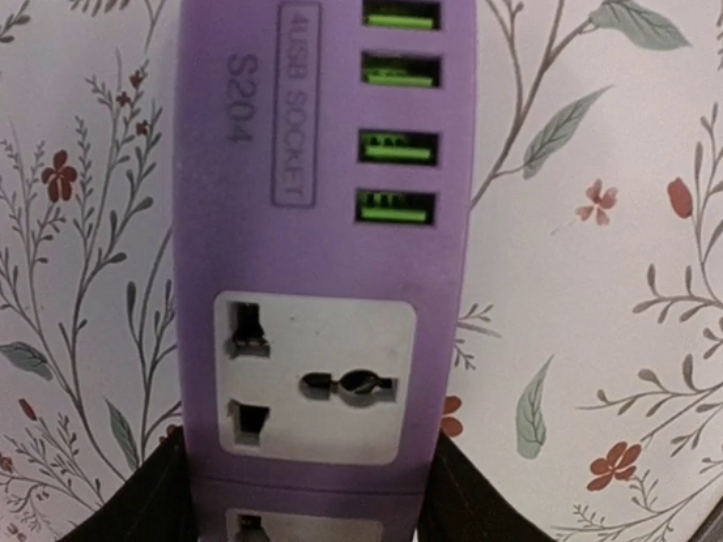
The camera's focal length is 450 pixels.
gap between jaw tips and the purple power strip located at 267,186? roughly 64 millimeters
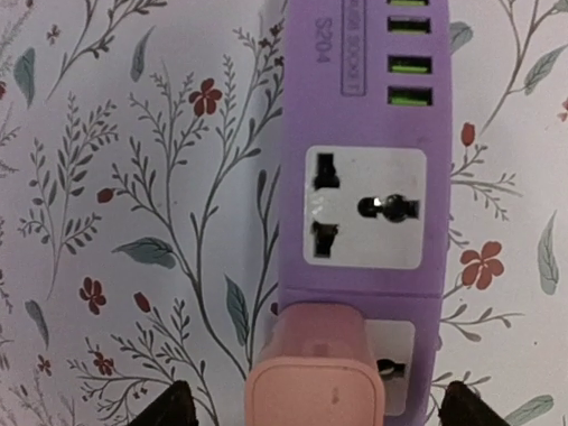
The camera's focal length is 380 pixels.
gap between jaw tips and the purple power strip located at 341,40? roughly 102 millimeters
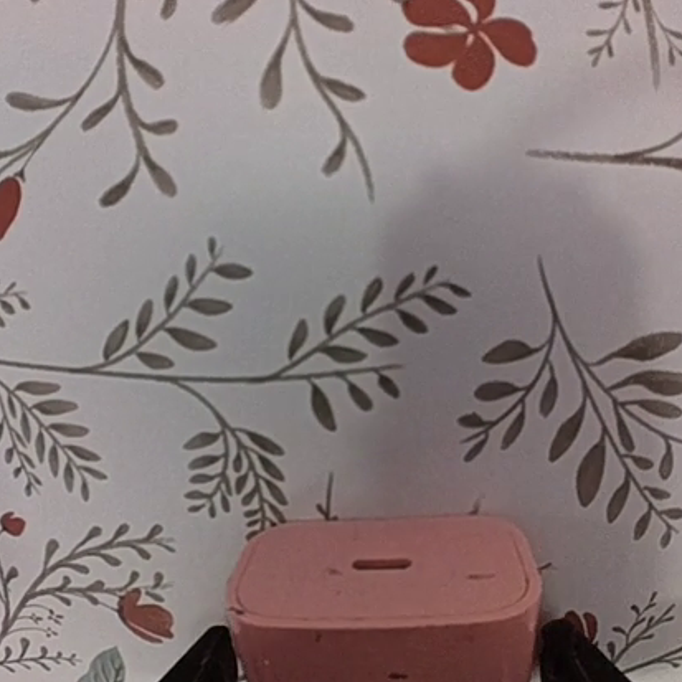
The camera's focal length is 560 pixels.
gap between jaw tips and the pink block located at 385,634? roughly 32 millimeters
